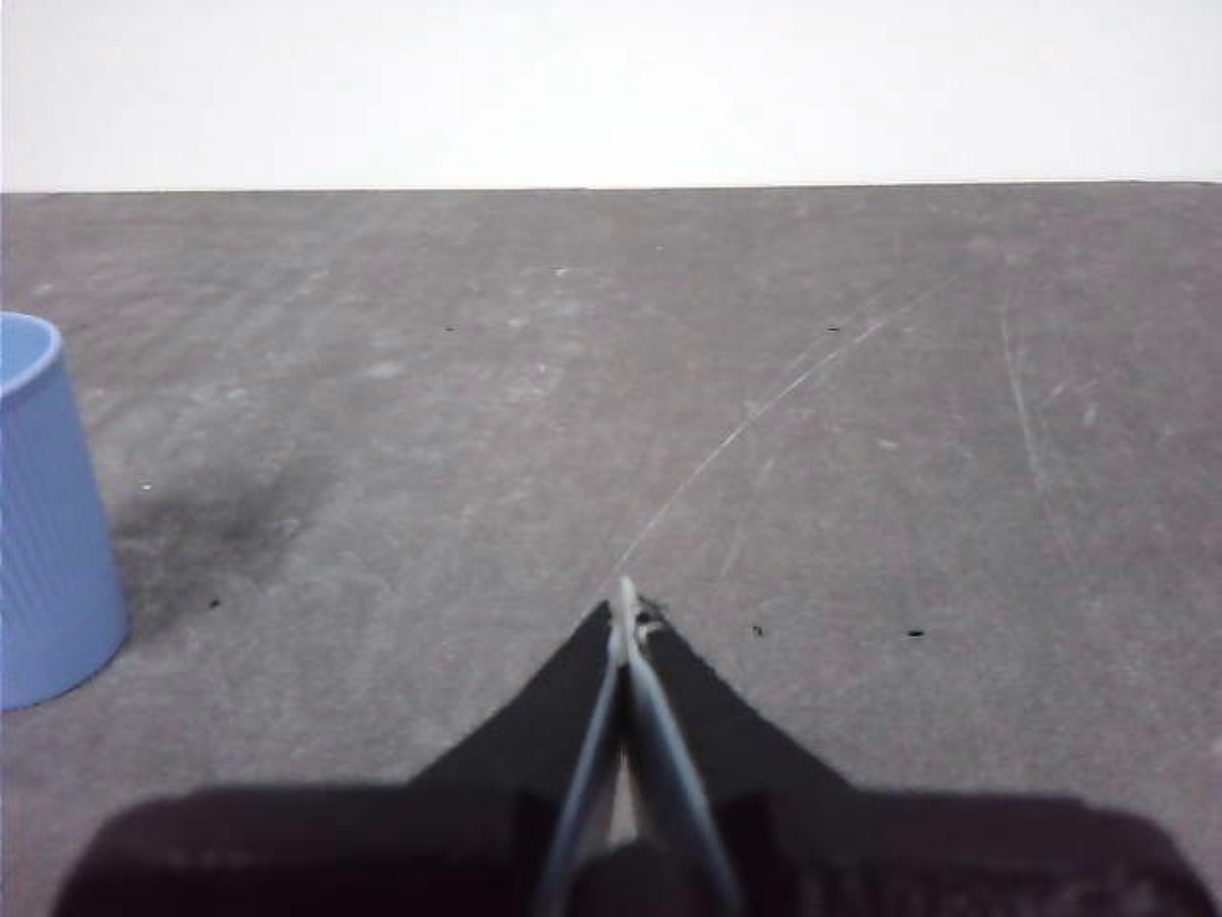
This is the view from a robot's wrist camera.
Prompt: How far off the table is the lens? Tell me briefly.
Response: It's 21.4 cm up.

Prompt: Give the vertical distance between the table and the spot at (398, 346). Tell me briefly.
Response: Its height is 0.0 cm.

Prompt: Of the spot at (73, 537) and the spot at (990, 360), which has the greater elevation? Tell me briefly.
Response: The spot at (73, 537) is higher.

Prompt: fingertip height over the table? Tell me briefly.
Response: The drop is 11.8 cm.

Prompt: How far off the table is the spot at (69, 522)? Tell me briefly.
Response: Its height is 4.8 cm.

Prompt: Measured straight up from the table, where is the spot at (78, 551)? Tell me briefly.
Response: Its height is 3.8 cm.

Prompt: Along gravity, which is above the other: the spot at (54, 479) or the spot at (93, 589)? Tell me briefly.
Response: The spot at (54, 479) is higher.

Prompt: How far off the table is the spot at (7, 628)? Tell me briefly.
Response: It's 3.5 cm up.

